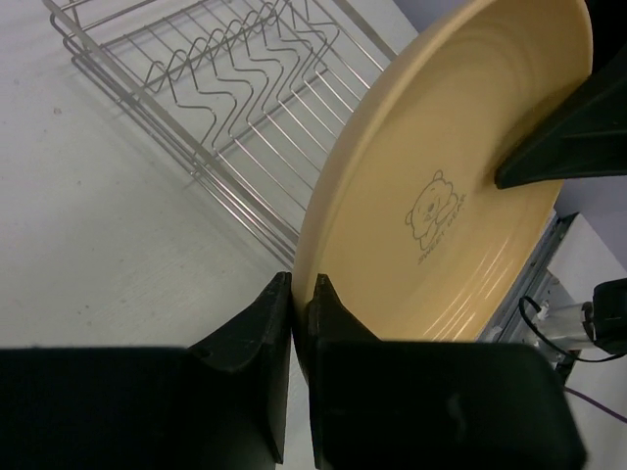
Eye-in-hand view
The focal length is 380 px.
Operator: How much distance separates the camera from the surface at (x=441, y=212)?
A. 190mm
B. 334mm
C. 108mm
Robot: A
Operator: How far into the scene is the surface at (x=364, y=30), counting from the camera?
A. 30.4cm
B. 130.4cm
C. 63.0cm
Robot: C
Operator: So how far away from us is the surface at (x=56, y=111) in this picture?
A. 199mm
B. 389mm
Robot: B
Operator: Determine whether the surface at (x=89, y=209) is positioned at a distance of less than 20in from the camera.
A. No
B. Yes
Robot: B
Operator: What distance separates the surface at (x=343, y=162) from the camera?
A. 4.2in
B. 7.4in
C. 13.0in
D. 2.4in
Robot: A
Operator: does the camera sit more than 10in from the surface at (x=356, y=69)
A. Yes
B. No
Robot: A
